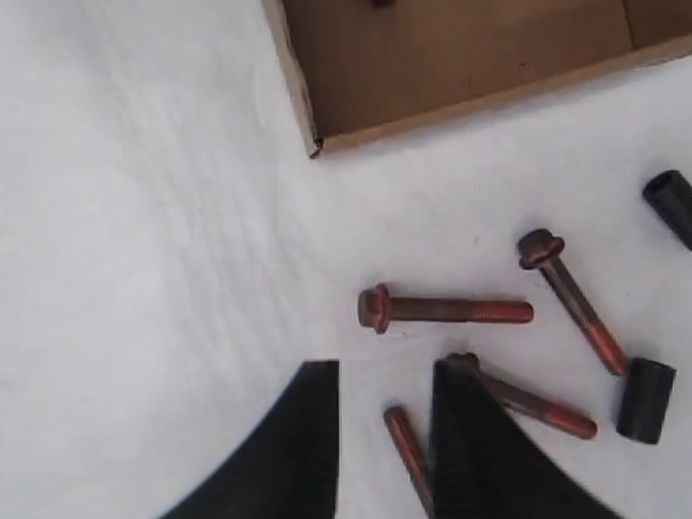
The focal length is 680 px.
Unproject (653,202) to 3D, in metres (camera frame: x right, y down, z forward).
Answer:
(0.126, -0.023, 0.274)

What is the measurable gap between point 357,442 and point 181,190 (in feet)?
0.402

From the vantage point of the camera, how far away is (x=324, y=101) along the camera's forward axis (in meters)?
0.269

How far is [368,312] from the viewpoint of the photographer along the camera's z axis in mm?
260

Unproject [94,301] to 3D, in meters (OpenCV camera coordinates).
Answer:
(-0.094, 0.015, 0.266)

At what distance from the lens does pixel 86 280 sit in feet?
0.869

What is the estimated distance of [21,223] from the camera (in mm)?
261

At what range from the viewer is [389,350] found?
0.281 metres

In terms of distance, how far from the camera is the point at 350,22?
0.269m

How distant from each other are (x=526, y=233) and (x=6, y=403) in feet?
0.696

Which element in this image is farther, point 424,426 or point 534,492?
point 424,426

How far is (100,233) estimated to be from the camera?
0.866ft

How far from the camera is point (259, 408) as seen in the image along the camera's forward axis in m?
0.276

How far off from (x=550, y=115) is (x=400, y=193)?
73mm

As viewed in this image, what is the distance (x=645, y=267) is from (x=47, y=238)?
0.795 ft

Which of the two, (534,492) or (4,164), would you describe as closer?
(534,492)

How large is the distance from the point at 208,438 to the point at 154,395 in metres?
0.027

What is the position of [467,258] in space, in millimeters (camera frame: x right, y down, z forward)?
(50, -1, 280)

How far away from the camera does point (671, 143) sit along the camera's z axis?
289 mm

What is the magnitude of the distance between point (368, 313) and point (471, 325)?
0.050 m

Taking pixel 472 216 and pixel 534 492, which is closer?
pixel 534 492
